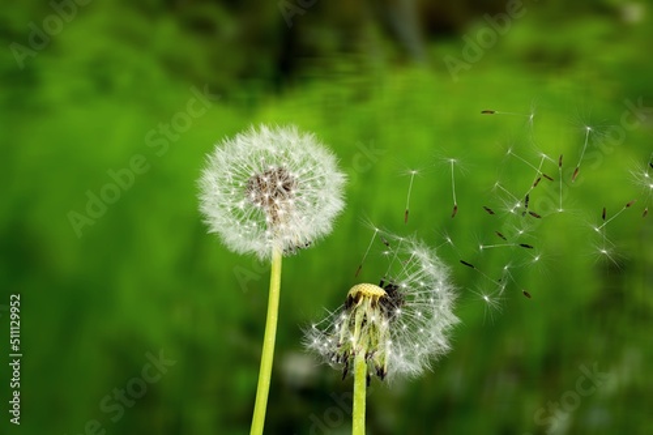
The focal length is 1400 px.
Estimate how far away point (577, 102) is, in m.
0.565
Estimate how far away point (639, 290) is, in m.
0.524
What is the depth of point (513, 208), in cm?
48.8
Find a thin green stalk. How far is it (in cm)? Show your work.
Pixel: (268, 345)
Edges: (257, 434), (278, 248)
Apparent size = √((278 − 257)² + (434 − 248)²) = 187 px
Actual size ≈ 5.2 cm
Distance from the camera = focal length × actual size / apparent size = 1400 × 5.2 / 187 = 38.9 cm
